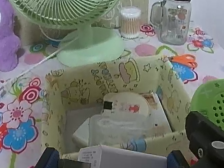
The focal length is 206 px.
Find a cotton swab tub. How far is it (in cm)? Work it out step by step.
Pixel: (129, 23)
Endpoints: (119, 22), (140, 23)
Size in pixels = √((140 − 119)² + (23 − 22)²) = 21 px
Real size ≈ 5.6 cm
Depth = focal length × real size / size in pixels = 206 × 5.6 / 21 = 54.9 cm
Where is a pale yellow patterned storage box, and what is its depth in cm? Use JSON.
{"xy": [55, 118], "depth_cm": 28.4}
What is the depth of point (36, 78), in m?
0.457
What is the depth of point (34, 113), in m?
0.385
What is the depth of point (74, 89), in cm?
33.6
